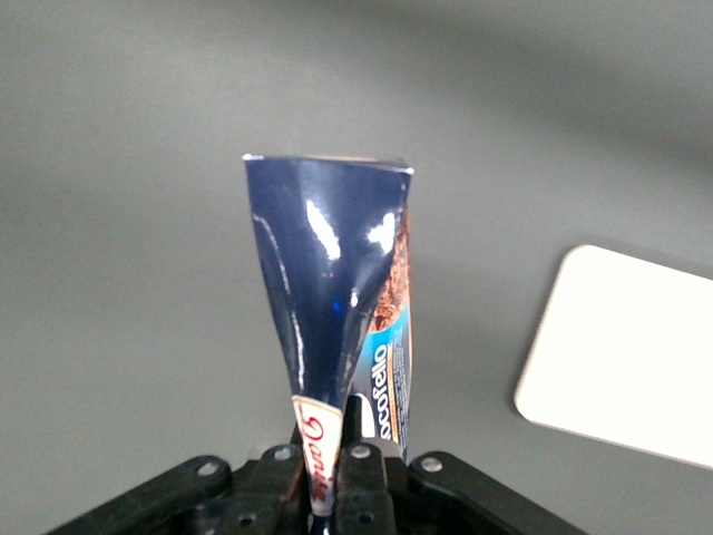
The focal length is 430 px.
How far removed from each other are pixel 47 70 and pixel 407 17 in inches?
15.05

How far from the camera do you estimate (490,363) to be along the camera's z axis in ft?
1.72

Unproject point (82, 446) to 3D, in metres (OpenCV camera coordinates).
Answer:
(-0.343, 0.215, 0.532)

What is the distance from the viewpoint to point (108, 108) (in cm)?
45.9

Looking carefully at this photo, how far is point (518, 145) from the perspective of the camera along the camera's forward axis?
0.47 meters

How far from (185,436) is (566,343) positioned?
1.584ft

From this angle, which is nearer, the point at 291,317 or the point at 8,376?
the point at 291,317

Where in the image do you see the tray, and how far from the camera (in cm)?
(624, 357), 53.2 cm

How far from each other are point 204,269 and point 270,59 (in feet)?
0.79

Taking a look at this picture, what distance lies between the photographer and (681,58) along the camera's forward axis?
456 mm

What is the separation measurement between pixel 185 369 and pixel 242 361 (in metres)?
0.07

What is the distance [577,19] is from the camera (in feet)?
1.49

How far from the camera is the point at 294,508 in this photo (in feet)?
0.34

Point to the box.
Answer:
(335, 302)

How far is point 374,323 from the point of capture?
15.5cm

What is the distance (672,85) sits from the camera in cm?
46.1

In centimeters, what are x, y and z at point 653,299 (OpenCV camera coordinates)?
(35.4, 3.1, 51.7)
